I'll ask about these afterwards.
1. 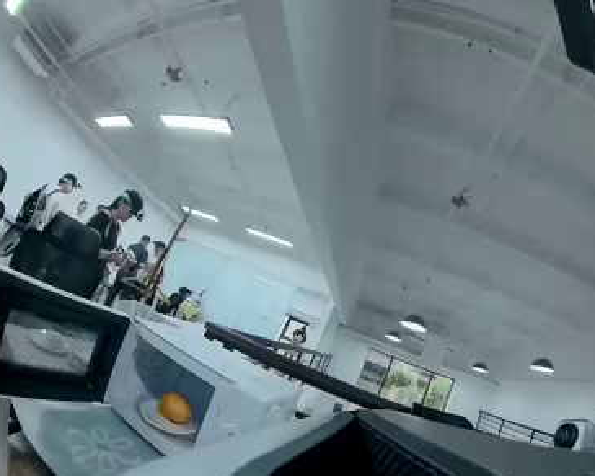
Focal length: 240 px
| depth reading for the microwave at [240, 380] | 0.45 m |
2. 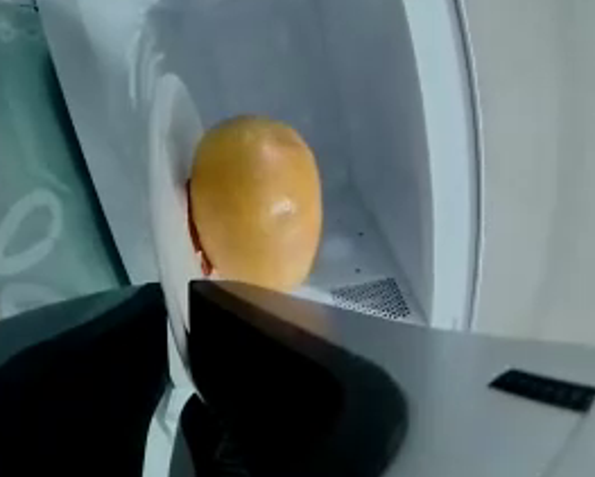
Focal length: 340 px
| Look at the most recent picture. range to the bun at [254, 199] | 0.14 m |
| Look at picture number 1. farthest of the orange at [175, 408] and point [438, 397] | point [438, 397] |
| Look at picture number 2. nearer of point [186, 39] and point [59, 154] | point [59, 154] |
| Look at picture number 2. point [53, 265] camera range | 0.17 m |
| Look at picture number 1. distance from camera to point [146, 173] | 5.50 m |
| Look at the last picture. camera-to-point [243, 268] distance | 0.15 m |
